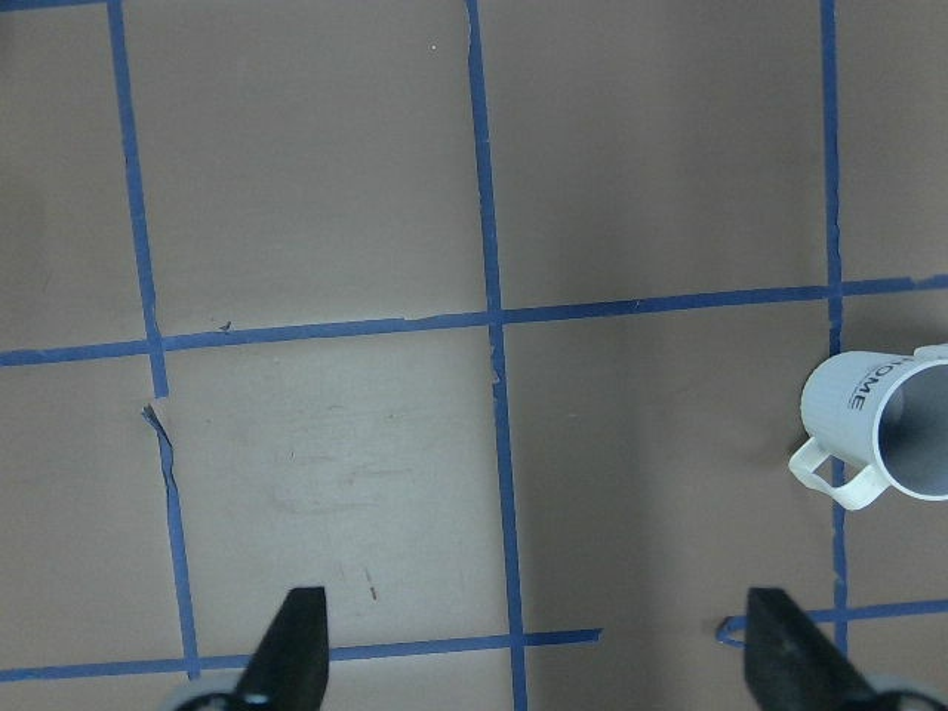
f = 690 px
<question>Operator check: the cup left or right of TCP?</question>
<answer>right</answer>
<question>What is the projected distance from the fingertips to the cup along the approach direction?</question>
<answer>about 24.0 centimetres</answer>
